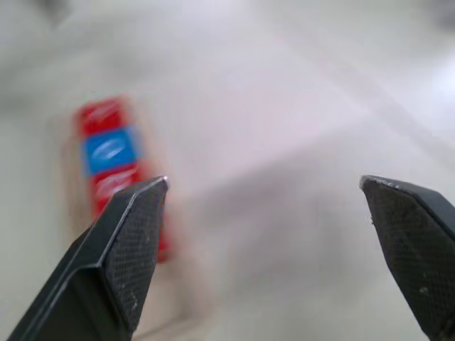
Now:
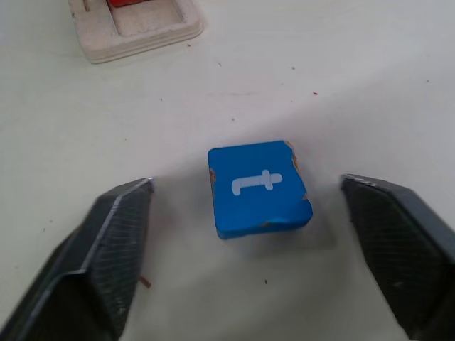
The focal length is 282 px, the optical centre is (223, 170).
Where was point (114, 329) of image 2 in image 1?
on the gripper
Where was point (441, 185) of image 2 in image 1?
out of view
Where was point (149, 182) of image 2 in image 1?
on the gripper
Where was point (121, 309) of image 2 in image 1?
on the gripper
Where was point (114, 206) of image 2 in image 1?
on the gripper
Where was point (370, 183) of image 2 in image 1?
on the gripper
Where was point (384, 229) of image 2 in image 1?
on the gripper
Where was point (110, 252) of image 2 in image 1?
on the gripper
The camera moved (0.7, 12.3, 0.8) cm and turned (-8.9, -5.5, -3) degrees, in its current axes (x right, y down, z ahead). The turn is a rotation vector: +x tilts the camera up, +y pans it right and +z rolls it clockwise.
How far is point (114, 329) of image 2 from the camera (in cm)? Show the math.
In image 1: it moves with the camera, so can't triangulate
Depth by eye ≈ 6.6 cm
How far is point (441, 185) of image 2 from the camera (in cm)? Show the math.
In image 1: out of view, so can't triangulate
Depth by eye ≈ 10.3 cm
